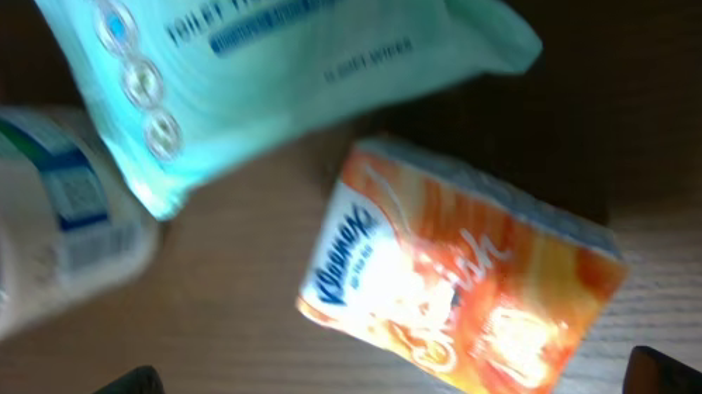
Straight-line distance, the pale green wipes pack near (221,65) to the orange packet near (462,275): 8 cm.
